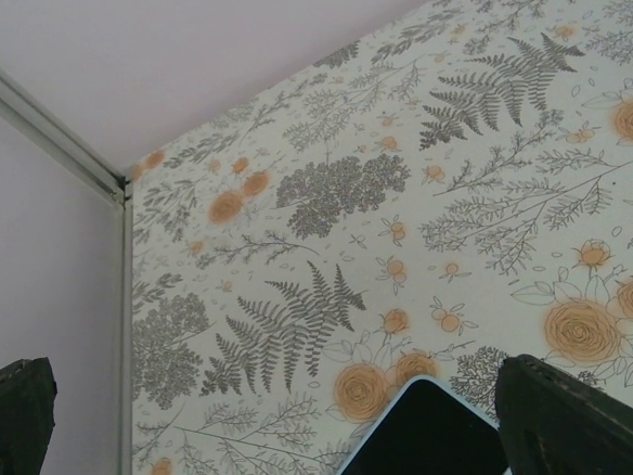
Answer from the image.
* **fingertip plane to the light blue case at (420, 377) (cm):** 16
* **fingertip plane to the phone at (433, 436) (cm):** 13
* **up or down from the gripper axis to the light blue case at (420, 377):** down
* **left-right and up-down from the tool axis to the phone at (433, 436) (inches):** right: 4, down: 7
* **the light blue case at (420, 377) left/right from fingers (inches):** right: 4
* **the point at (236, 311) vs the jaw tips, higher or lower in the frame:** higher
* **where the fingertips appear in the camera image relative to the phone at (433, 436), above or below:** above
